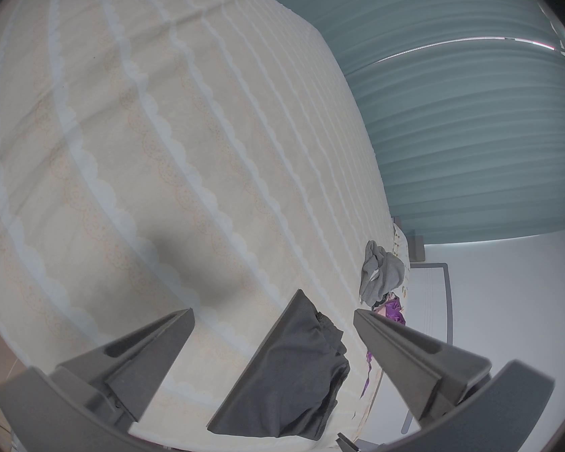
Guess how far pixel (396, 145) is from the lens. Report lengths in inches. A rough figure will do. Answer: ~46 in
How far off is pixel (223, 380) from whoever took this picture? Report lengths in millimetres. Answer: ~146 mm
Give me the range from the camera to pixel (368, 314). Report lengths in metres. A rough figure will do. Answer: ~0.08 m
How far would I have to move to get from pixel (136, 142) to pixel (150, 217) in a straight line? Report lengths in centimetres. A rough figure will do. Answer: ~7 cm
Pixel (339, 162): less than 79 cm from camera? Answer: yes
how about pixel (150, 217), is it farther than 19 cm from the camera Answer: no
